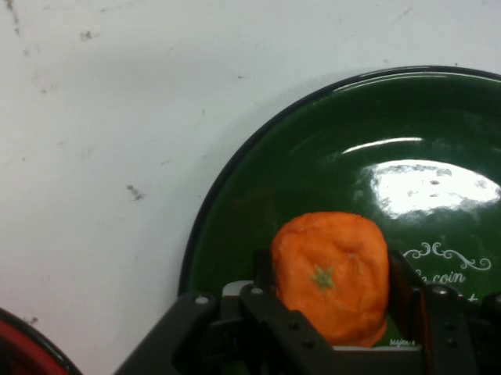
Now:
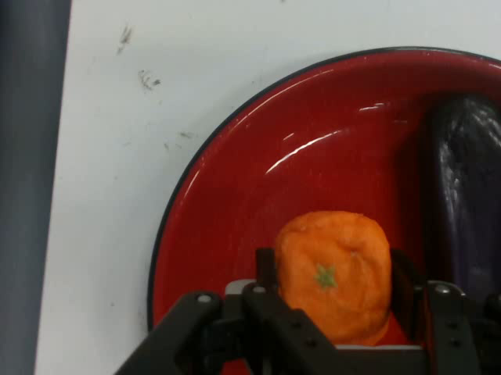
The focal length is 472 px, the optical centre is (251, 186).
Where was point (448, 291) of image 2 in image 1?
on the gripper
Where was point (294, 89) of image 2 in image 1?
out of view
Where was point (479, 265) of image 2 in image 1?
out of view
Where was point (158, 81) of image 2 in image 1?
out of view
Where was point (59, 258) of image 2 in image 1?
out of view
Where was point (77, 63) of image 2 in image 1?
out of view
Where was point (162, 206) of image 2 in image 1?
out of view
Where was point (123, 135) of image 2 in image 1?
out of view
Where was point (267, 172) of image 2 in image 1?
out of view
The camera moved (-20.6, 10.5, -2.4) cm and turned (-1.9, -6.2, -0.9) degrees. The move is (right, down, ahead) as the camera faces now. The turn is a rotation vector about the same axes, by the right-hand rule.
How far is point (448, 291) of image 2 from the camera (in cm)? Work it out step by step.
In image 1: it moves with the camera, so can't triangulate
Depth ≈ 13.3 cm
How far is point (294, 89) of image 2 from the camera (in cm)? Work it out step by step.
In image 1: out of view, so can't triangulate
Depth ≈ 24.3 cm
